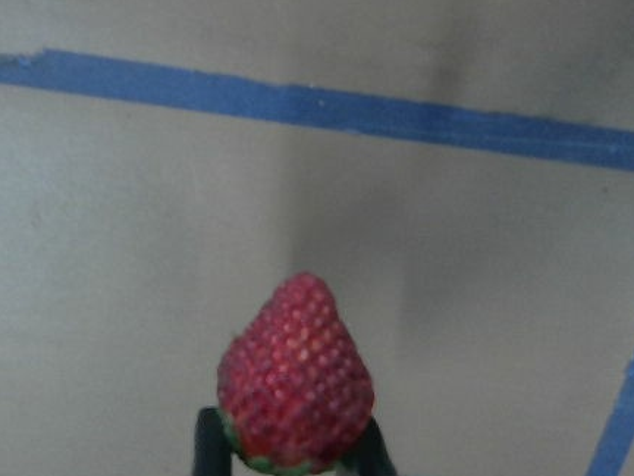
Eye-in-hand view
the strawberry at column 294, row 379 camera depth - 130 mm
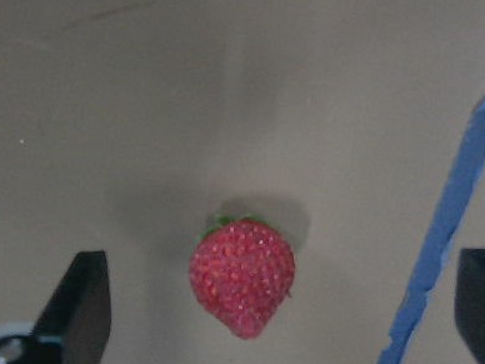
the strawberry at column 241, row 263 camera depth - 164 mm
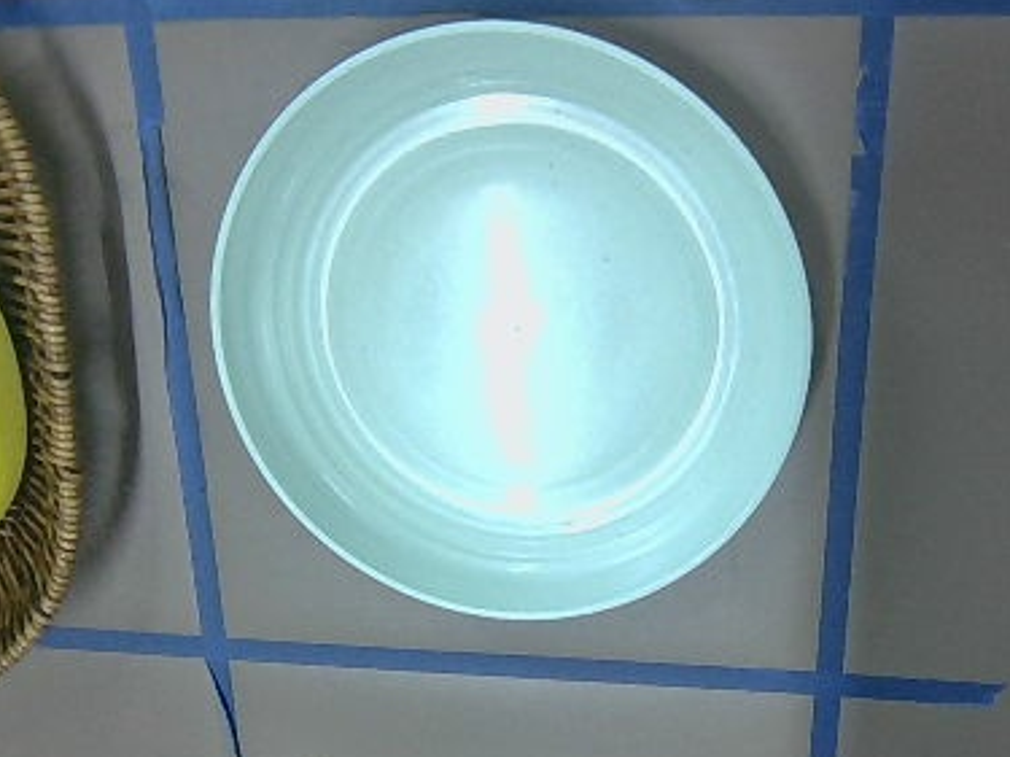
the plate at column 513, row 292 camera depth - 419 mm
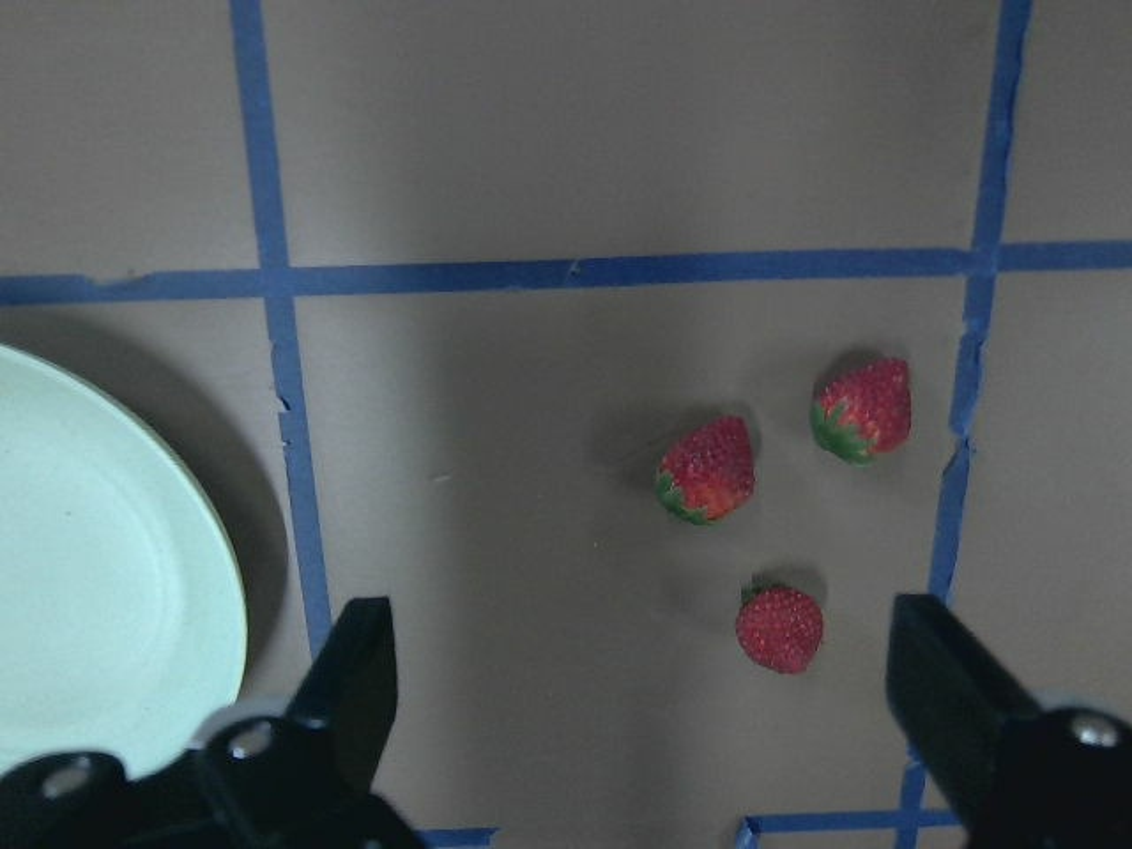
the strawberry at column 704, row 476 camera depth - 271 mm
